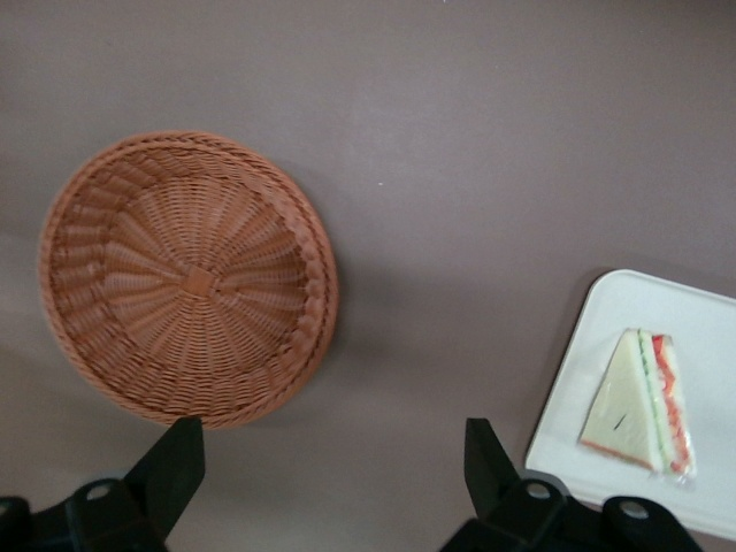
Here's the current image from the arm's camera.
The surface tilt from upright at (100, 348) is 30°.
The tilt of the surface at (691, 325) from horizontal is 1°.
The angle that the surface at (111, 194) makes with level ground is 56°.
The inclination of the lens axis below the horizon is 80°.
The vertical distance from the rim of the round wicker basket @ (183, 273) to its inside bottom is 4.5 centimetres.
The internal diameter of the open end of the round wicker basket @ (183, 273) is 27.6 centimetres.
